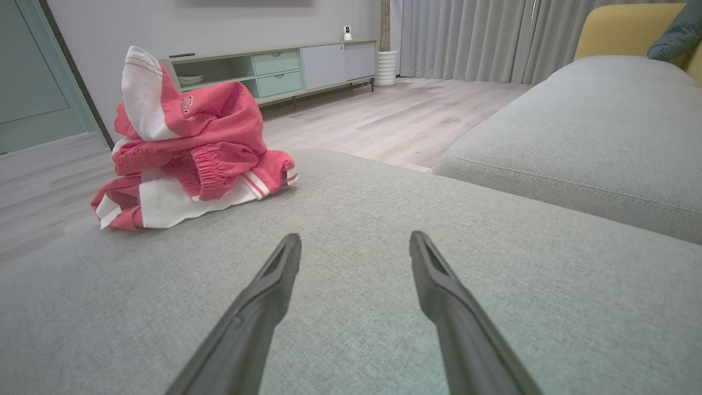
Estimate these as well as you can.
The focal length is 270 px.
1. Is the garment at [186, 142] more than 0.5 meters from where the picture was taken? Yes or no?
No.
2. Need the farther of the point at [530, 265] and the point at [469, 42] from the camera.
point at [469, 42]
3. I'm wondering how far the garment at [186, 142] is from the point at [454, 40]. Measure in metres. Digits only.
3.86
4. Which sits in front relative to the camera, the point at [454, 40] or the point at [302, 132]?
point at [302, 132]
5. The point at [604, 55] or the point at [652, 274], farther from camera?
point at [604, 55]
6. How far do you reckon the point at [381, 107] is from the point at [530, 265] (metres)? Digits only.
2.34
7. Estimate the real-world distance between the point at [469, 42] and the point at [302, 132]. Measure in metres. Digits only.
2.59
